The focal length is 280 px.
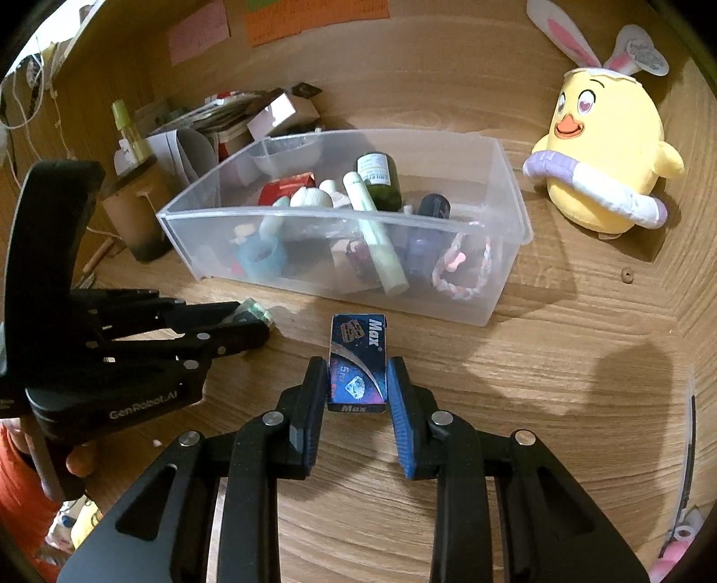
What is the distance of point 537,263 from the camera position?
0.189m

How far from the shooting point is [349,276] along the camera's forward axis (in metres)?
0.168

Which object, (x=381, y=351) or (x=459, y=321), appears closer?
(x=381, y=351)

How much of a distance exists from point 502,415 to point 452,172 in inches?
8.53

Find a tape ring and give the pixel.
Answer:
(262, 258)

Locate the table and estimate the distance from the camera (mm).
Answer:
(560,359), 134 mm

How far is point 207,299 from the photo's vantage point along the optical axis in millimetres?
216

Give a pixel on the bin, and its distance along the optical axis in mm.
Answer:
(511, 189), 132 mm

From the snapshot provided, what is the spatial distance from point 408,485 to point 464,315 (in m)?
0.102

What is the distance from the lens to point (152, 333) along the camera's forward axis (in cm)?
19.7

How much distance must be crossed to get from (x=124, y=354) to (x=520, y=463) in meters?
0.151

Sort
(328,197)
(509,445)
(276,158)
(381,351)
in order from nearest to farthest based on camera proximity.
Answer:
(509,445) → (381,351) → (328,197) → (276,158)

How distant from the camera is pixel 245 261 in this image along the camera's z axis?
19.3 centimetres

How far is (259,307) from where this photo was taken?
182 millimetres

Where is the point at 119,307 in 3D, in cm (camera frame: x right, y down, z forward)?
(-14.1, 0.6, 12.2)

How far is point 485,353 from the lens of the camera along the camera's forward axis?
148 mm

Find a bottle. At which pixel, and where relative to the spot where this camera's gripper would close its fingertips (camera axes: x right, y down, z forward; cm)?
[381, 180], offset (2.2, -13.4, 8.5)

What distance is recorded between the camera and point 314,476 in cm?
11.6

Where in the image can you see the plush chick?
(605, 157)

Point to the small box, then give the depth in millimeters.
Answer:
[357,363], 125 millimeters

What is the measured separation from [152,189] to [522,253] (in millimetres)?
357

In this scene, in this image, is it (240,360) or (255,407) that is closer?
(255,407)

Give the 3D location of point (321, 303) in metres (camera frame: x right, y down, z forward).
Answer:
(-0.022, 0.004, 0.194)
